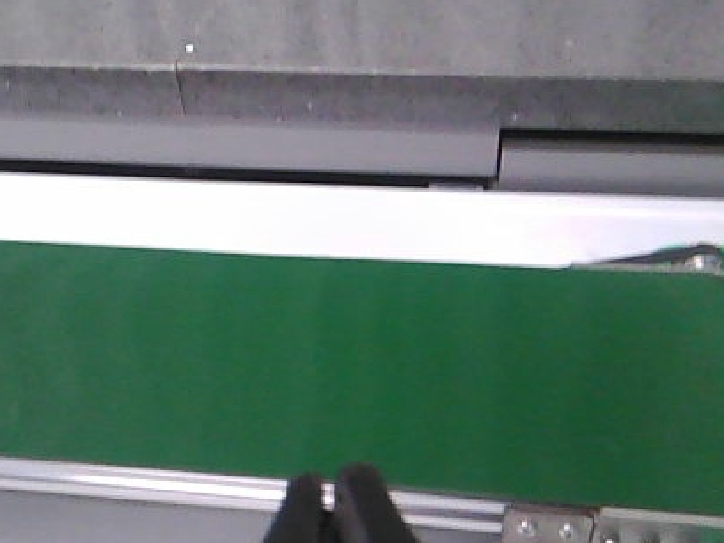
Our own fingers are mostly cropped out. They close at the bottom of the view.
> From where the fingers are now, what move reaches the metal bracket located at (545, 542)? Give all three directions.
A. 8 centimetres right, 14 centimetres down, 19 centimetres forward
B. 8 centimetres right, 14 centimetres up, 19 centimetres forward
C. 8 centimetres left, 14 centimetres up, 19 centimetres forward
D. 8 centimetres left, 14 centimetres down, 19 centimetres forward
A. 8 centimetres right, 14 centimetres down, 19 centimetres forward
